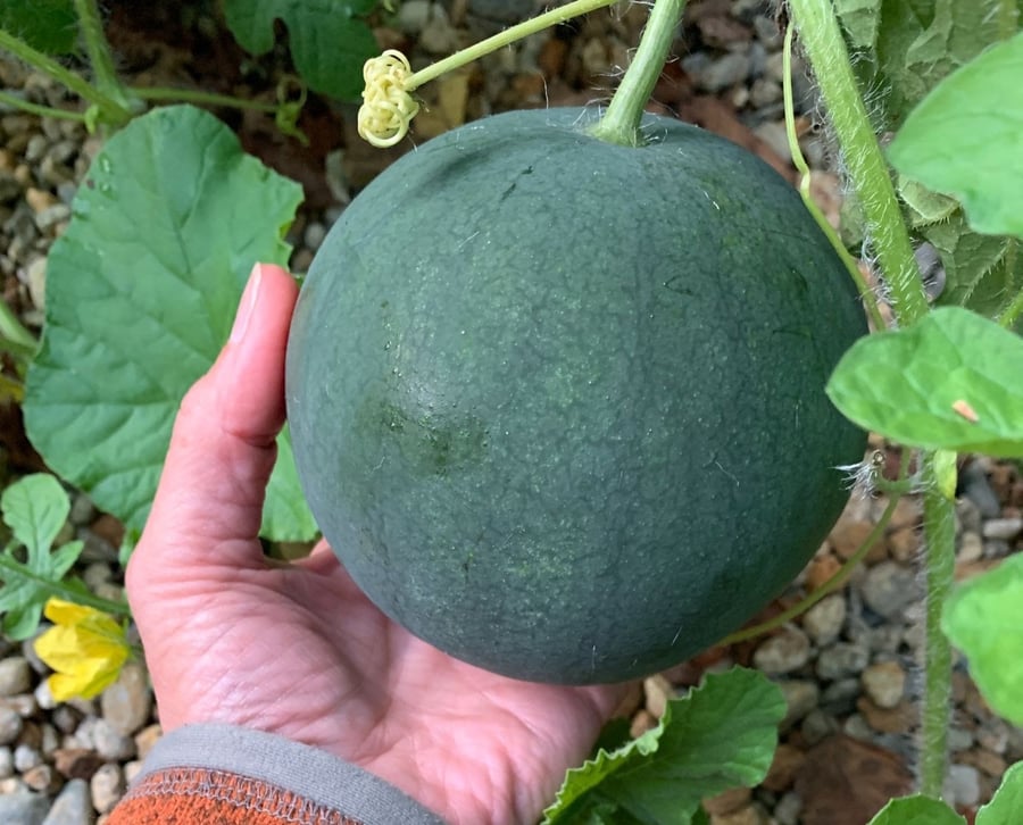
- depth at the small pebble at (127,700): 57.9 cm.
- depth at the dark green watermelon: 33.5 cm.
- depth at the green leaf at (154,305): 51.2 cm.
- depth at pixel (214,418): 43.5 cm.
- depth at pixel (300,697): 43.3 cm.
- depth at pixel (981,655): 26.7 cm.
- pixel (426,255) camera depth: 34.6 cm.
